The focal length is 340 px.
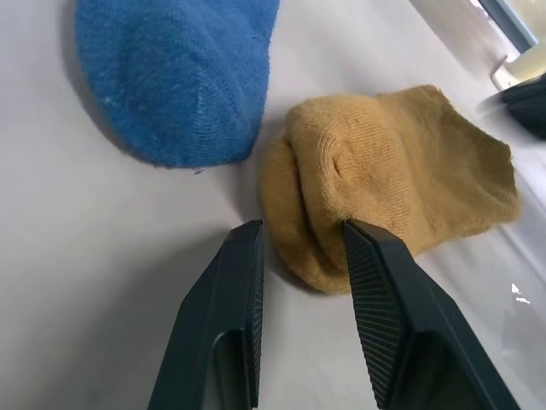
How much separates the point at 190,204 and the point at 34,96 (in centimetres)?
5.3

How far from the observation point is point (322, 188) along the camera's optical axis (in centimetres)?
11.0

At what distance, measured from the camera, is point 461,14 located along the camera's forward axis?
437 millimetres

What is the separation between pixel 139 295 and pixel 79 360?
0.019 m

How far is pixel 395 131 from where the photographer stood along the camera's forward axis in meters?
0.159

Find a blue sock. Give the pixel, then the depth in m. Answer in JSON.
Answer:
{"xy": [180, 77], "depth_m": 0.100}

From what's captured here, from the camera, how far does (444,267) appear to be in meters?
0.160

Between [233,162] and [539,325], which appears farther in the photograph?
[539,325]

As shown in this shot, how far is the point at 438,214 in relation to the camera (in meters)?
0.171

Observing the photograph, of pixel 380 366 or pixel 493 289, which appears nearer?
pixel 380 366

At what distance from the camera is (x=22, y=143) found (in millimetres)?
87

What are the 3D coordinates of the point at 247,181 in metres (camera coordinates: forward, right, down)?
(0.118, -0.009, -0.009)

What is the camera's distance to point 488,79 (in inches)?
14.88

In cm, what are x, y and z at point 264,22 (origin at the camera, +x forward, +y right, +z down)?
(16.2, -0.5, -9.0)

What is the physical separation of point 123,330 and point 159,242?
0.082 ft

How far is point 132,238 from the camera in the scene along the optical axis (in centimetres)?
9.2

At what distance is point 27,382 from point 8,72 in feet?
0.266
